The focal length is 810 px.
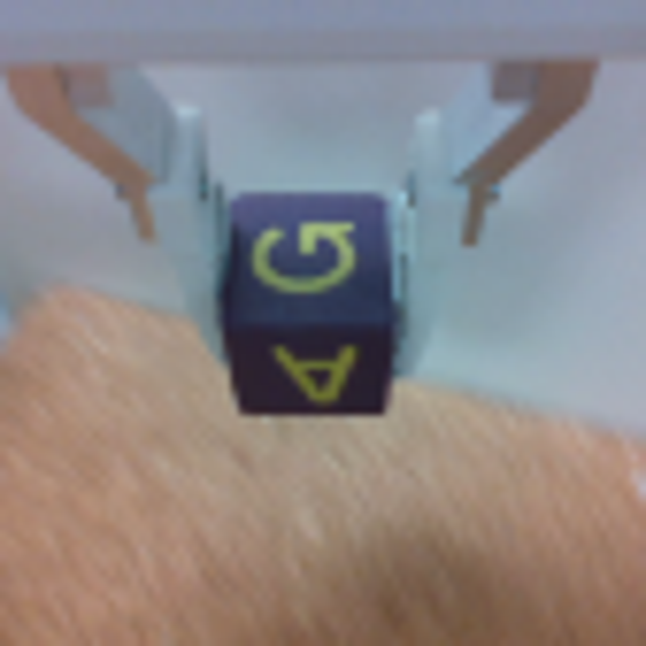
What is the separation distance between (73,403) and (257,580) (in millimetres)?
108

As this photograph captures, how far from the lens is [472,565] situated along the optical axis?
262mm

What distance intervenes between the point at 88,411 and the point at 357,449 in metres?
0.106

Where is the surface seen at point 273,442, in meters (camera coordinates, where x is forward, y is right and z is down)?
(0.298, -0.021, 0.044)

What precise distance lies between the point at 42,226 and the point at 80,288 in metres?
0.033

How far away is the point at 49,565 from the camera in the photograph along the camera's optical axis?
0.269 m

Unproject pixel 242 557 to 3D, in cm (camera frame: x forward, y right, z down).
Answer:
(26.7, -2.9, 7.7)

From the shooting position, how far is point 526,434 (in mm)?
297

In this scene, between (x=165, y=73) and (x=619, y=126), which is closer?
(x=619, y=126)

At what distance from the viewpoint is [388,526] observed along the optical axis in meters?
0.273

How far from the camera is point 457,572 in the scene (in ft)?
0.854

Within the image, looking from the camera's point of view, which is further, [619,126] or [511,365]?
[511,365]

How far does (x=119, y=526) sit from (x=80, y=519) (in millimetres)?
14

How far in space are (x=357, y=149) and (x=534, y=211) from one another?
0.202 ft

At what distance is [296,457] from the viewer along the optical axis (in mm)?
293

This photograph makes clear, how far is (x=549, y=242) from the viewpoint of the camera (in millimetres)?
256

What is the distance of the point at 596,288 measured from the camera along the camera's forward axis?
0.262 metres

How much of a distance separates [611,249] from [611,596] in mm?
108

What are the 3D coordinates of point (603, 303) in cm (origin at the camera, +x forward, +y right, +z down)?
(26.5, 8.9, -0.7)

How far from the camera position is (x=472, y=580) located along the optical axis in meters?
0.259
